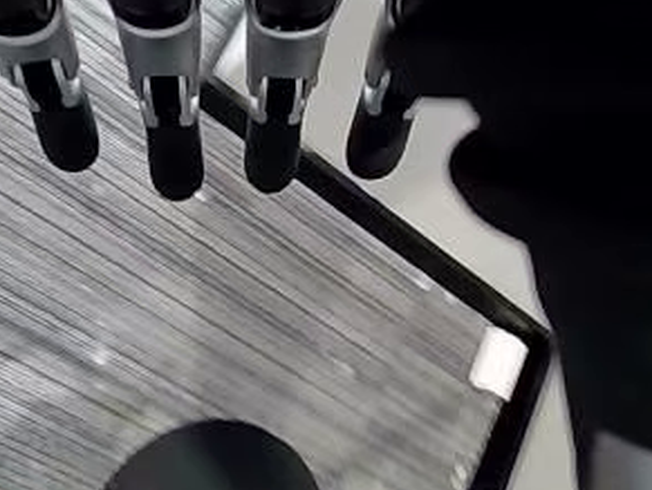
**how far apart the spot at (209, 171) and the spot at (180, 341)
I need it in mm.**
approx 150 mm

**how far apart the spot at (75, 19) and the spot at (303, 397)
I need it in mm.**
approx 376 mm

**how far apart the spot at (341, 189) and the spot at (110, 233)
I need it in mm.**
approx 230 mm

**From where this photo was taken, how far away is the spot at (180, 341), in mm?**
Around 569 mm.

**So is the spot at (209, 171) further from the camera than 300 mm, would you say? (Y/N)**
Y

**Depth of the spot at (238, 39) from the viewer, in mm?**
It's roughly 615 mm from the lens.

